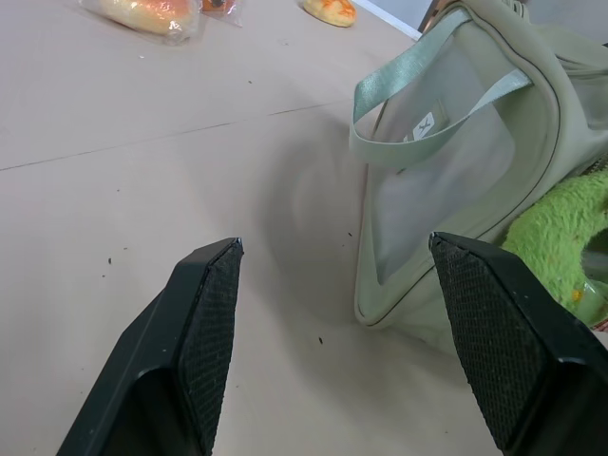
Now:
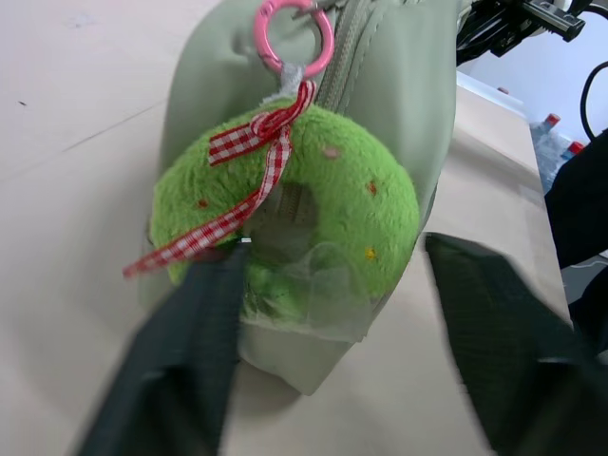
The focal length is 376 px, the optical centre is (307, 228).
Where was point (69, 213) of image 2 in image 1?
[268, 149]
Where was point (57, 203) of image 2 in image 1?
[262, 141]
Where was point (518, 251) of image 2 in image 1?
out of view
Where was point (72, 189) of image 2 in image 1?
[271, 136]
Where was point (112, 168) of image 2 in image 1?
[297, 132]
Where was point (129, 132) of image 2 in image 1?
[310, 115]
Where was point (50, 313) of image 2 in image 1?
[251, 197]
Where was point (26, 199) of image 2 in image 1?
[244, 134]
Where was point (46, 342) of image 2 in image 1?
[247, 210]
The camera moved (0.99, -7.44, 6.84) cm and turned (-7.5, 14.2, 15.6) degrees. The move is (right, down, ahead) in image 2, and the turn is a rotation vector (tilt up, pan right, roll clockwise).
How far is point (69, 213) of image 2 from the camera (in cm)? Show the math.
Match in image 1: (268, 149)
Lens distortion: small
Without the rotation = (268, 149) rotated by (7.5, -14.2, -15.6) degrees = (137, 117)
Disparity in y = 117 - 213 = -96 px
Pixels from centre = 117 - 228 = -111 px
Depth = (focal length * move down - pixels from centre * move ahead) / disparity = (376 * (-7.44) - (-111) * 6.84) / (-96) = (-2797.44 - (-759.24)) / (-96) = -2038.2 / (-96) = 21.2 cm
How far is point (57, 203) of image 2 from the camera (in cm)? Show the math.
Match in image 1: (262, 141)
Lens distortion: small
Without the rotation = (262, 141) rotated by (7.5, -14.2, -15.6) degrees = (127, 110)
Disparity in y = 110 - 203 = -93 px
Pixels from centre = 110 - 228 = -118 px
Depth = (focal length * move down - pixels from centre * move ahead) / disparity = (376 * (-7.44) - (-118) * 6.84) / (-93) = (-2797.44 - (-807.12)) / (-93) = -1990.32 / (-93) = 21.4 cm
